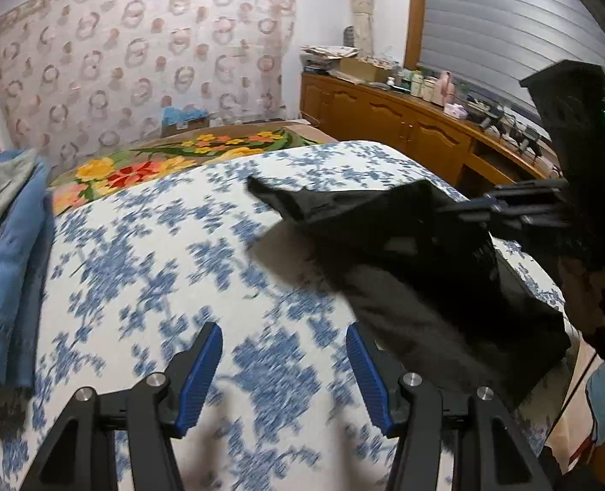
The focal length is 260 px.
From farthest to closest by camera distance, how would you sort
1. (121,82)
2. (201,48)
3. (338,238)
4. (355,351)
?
(201,48), (121,82), (338,238), (355,351)

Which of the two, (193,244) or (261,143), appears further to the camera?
(261,143)

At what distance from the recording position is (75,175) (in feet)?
2.723

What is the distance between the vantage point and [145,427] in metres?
0.048

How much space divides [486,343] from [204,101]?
2.051m

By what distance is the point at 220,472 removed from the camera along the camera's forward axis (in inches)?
3.72

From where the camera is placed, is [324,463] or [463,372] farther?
[463,372]

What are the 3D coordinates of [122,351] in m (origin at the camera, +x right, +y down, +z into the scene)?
(-0.122, 0.071, 0.136)

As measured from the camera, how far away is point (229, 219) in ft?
0.803

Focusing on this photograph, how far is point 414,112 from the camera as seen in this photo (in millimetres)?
1197

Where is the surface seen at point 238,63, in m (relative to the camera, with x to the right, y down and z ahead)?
(-0.442, -1.352, 1.551)

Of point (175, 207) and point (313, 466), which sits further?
point (175, 207)

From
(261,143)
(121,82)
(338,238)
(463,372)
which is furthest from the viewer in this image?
(121,82)

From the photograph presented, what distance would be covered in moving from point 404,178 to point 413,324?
0.809 ft

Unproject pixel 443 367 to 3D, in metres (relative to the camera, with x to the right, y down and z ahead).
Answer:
(0.095, 0.078, 0.141)

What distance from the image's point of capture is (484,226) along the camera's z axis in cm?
13.7

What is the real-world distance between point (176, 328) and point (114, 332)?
5.0cm

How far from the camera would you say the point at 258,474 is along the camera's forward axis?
3.83 inches

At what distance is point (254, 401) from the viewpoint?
0.130m

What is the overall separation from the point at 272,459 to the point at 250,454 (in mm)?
12

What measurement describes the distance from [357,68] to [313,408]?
1894 millimetres

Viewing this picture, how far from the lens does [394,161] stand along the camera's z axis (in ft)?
1.280

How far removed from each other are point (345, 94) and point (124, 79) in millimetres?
1532
